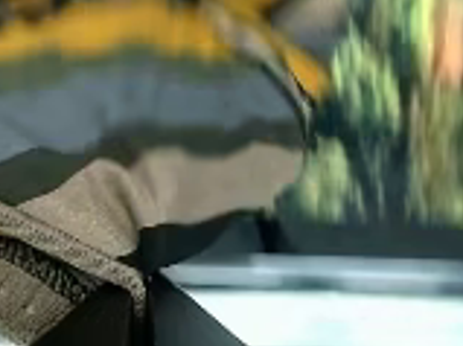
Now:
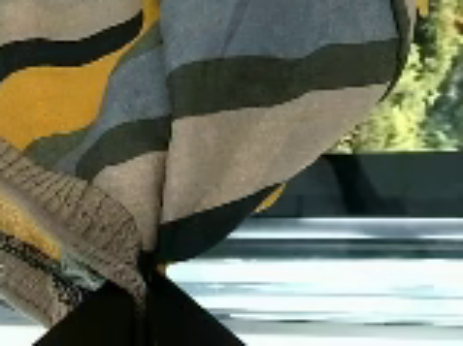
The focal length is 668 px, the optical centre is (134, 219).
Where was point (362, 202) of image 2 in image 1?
[272, 251]
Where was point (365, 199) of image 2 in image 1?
[274, 249]
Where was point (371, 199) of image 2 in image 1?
[278, 249]
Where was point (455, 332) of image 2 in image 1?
out of view
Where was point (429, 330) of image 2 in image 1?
out of view
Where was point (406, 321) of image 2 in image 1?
out of view
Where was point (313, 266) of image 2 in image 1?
[233, 302]
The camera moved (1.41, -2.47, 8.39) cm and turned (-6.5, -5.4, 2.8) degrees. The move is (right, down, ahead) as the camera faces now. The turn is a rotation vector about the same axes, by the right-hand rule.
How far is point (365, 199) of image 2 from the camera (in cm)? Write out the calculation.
Match in image 1: (274, 249)
Lens distortion: small
Corrected for the turn = (274, 249) rotated by (6.5, 5.4, -2.8) degrees = (341, 164)
Shift in y = 164 − 199 = -35 px
Pixels from centre = 164 − 219 = -55 px
Depth = (focal length × move down − pixels from centre × move ahead) / shift = (668 × (-2.47) − (-55) × 8.39) / (-35) = (-1649.96 − (-461.45)) / (-35) = -1188.51 / (-35) = 34.0 cm
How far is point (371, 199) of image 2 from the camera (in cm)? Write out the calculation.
Match in image 1: (278, 249)
Lens distortion: small
Corrected for the turn = (278, 249) rotated by (6.5, 5.4, -2.8) degrees = (345, 164)
Shift in y = 164 − 199 = -35 px
Pixels from centre = 164 − 219 = -55 px
Depth = (focal length × move down − pixels from centre × move ahead) / shift = (668 × (-2.47) − (-55) × 8.39) / (-35) = (-1649.96 − (-461.45)) / (-35) = -1188.51 / (-35) = 34.0 cm
